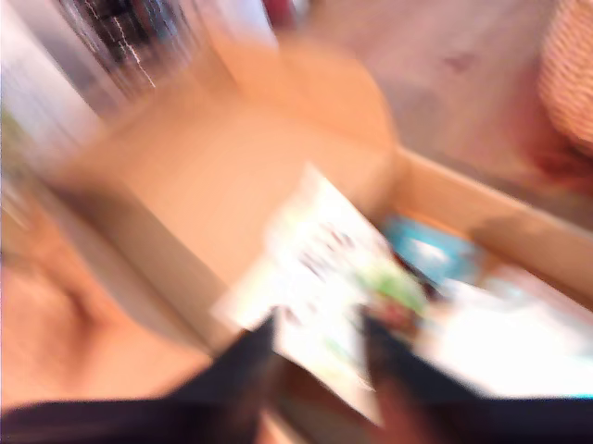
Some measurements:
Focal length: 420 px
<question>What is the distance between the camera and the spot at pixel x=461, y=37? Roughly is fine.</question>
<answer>About 47 centimeters</answer>
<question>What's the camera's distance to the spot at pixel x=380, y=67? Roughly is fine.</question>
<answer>About 47 centimeters</answer>
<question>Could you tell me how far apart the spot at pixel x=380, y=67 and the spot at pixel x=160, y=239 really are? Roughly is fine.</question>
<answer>About 31 centimeters</answer>
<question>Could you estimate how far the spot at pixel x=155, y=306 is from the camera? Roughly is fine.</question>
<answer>About 29 centimeters</answer>
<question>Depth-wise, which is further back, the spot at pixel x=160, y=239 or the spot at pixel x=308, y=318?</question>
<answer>The spot at pixel x=160, y=239</answer>
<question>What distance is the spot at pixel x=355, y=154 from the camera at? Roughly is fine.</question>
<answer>About 33 centimeters</answer>
